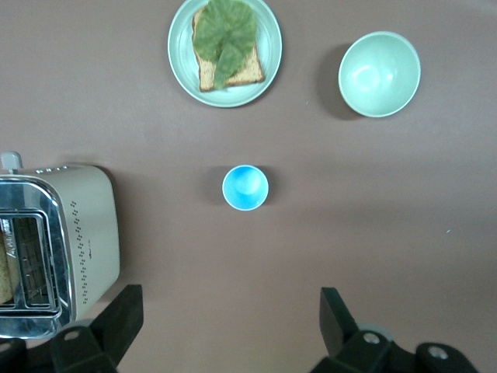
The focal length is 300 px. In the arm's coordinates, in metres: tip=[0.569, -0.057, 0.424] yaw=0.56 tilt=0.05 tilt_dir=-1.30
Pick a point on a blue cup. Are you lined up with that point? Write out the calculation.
Blue cup: pixel (245, 186)
Spot straight below the gripper: (249, 191)
Gap right in the picture ≈ -0.006 m
Gap up in the picture ≈ 0.011 m
Picture right, in the arm's axes = (cos(yaw), sin(yaw)) = (cos(0.56), sin(0.56)) = (0.847, 0.531)
Picture up, in the arm's axes = (-sin(yaw), cos(yaw)) = (-0.531, 0.847)
Move = gap right × picture right + gap up × picture up = -0.006 × (0.847, 0.531) + 0.011 × (-0.531, 0.847) = (-0.011, 0.006) m
Target = tip + move = (0.569, -0.057) + (-0.011, 0.006) = (0.558, -0.051) m
Distance to move = √((-0.011)² + 0.006²) = 0.013 m
Lined up (within 0.02 m)? 0.013 < 0.02, so yes
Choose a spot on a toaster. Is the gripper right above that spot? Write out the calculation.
Toaster: pixel (59, 240)
Spot straight below the gripper: (249, 191)
Gap right in the picture ≈ -0.265 m
Gap up in the picture ≈ -0.041 m
Picture right, in the arm's axes = (cos(yaw), sin(yaw)) = (cos(0.56), sin(0.56)) = (0.847, 0.531)
Picture up, in the arm's axes = (-sin(yaw), cos(yaw)) = (-0.531, 0.847)
Move = gap right × picture right + gap up × picture up = -0.265 × (0.847, 0.531) + (-0.041) × (-0.531, 0.847) = (-0.203, -0.175) m
Target = tip + move = (0.569, -0.057) + (-0.203, -0.175) = (0.366, -0.232) m
Distance to move = √((-0.203)² + (-0.175)²) = 0.268 m
Lined up (within 0.02 m)? 0.268 ≥ 0.02, so no
